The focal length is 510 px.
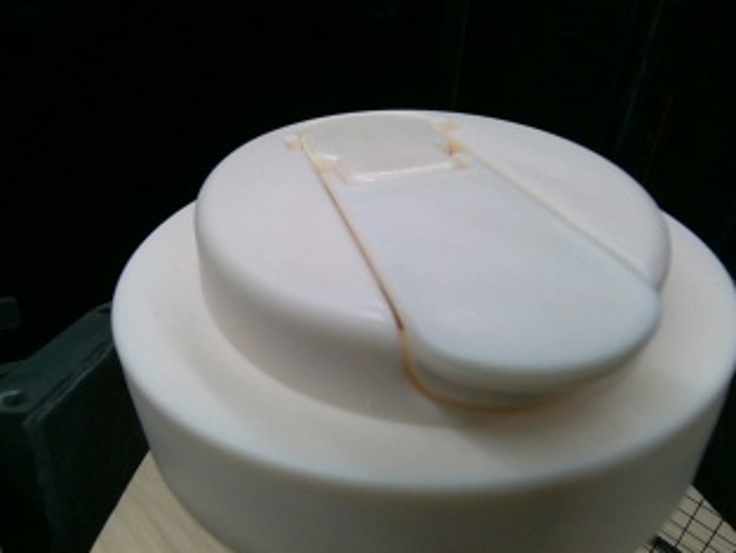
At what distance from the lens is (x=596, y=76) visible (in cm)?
139.0

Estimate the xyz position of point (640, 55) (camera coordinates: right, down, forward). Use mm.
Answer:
(700, -569, 1332)

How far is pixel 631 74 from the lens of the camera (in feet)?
4.465

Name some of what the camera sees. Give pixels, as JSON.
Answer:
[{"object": "lid", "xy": [424, 335]}]

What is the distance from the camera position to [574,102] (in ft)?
4.736

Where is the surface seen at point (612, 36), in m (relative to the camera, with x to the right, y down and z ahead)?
(0.628, -0.617, 1.330)

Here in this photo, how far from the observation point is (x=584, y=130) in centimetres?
146.1

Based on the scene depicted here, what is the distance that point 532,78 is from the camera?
4.800 feet

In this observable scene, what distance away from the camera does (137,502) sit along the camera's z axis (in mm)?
349

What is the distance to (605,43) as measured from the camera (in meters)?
1.344

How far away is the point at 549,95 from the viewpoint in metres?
1.464
